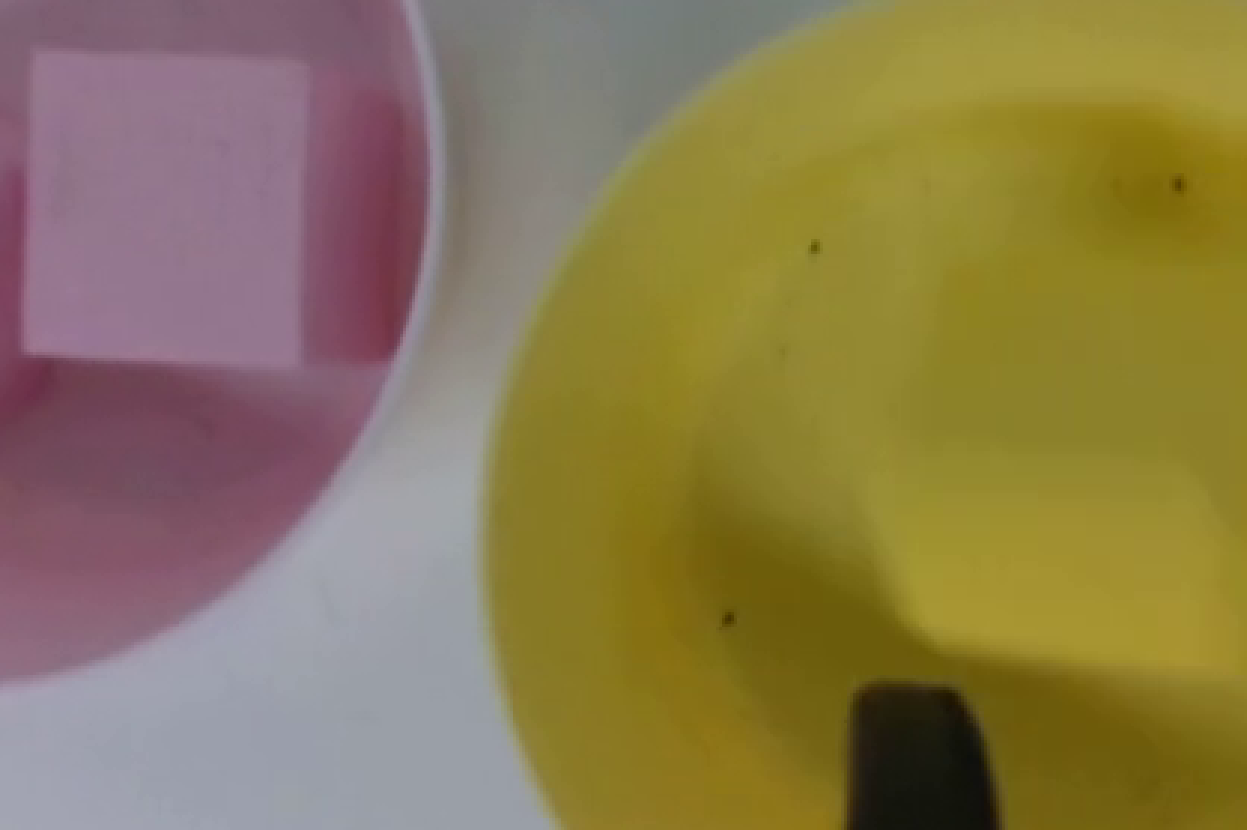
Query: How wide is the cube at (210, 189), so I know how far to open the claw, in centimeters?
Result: My estimate is 4.7cm.
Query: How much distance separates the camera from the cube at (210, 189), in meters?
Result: I'd say 0.228m.
